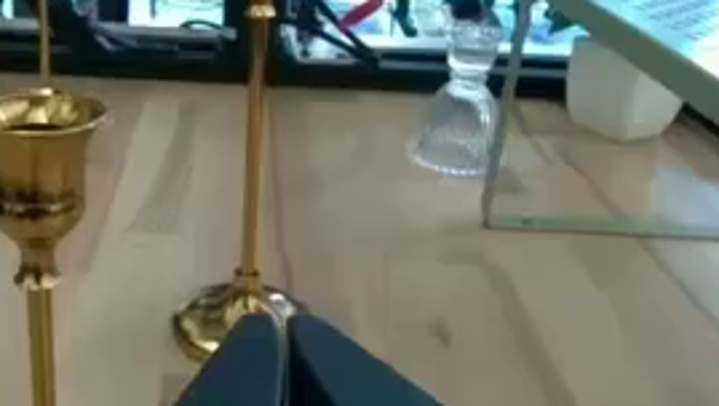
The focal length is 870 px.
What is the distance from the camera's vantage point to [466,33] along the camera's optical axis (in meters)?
0.587

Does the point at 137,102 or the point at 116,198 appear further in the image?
the point at 137,102

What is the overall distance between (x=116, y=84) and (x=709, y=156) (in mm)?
462

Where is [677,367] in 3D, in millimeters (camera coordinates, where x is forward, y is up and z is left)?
(424, -76, -143)

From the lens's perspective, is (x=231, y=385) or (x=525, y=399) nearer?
(x=231, y=385)

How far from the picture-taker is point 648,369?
0.418m

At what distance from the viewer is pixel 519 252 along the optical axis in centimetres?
51.3

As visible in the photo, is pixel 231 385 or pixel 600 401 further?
pixel 600 401

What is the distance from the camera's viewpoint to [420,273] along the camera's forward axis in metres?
0.475

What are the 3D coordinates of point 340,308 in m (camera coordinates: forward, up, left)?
(0.434, -0.052, 0.011)

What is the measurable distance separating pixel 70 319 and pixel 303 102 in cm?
35.6

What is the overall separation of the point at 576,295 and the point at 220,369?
40.9 cm

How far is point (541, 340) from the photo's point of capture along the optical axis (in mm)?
430

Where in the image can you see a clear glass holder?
(455, 81)

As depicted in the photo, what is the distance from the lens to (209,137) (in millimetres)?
620

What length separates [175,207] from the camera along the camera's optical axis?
511mm

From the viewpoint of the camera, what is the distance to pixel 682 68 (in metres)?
0.316

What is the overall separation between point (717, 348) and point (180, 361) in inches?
10.08
